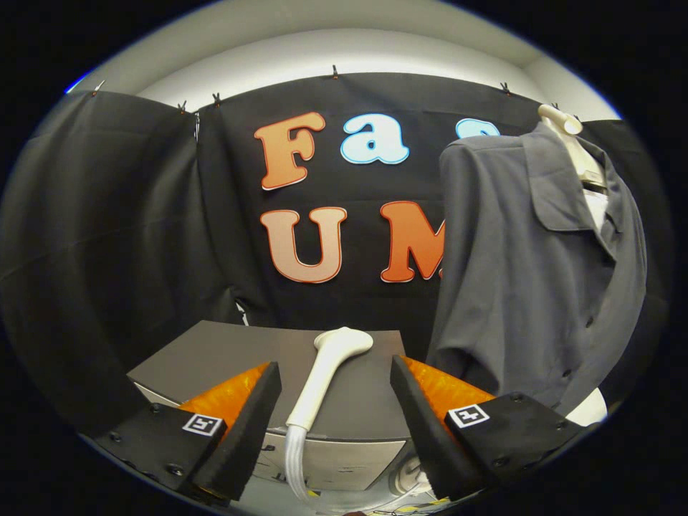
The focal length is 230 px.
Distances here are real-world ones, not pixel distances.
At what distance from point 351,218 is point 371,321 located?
19.94 inches

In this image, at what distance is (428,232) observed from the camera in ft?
2.71

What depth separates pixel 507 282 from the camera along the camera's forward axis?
0.624ft

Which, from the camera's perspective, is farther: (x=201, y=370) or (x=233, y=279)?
(x=233, y=279)

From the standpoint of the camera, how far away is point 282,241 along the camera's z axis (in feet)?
3.06

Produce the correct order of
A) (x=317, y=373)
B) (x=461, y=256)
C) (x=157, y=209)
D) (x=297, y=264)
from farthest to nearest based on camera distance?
1. (x=297, y=264)
2. (x=157, y=209)
3. (x=317, y=373)
4. (x=461, y=256)

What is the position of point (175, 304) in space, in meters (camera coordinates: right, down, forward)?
(-0.648, 0.204, 0.702)

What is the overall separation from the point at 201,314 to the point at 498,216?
1.05m

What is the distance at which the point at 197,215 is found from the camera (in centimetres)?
80.2

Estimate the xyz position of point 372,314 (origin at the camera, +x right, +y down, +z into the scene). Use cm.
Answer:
(12.3, 27.5, 95.7)

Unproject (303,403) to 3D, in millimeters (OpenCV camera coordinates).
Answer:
(-52, 228, 250)

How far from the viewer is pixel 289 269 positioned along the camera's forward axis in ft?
3.17

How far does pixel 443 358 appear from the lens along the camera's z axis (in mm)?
234

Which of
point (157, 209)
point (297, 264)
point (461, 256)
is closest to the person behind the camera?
point (461, 256)

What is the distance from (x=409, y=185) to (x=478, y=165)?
0.64 meters

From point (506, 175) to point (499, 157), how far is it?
26 millimetres

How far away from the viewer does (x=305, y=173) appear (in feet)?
2.68

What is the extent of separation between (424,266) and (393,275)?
0.431 feet

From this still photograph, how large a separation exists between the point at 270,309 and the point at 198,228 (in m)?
0.55

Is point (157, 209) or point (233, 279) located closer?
point (157, 209)

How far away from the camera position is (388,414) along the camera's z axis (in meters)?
0.24

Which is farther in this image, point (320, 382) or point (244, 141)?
point (244, 141)

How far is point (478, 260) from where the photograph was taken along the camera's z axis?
0.20 metres
